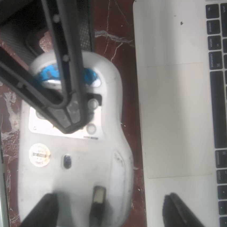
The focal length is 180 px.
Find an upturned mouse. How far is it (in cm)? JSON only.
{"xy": [73, 164], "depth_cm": 9.4}
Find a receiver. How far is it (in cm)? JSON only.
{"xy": [97, 205], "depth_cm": 9.1}
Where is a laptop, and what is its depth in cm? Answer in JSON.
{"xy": [173, 120], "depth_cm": 23.5}
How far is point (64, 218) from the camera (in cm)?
9.6
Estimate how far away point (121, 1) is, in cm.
24.4
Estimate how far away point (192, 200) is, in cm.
23.3
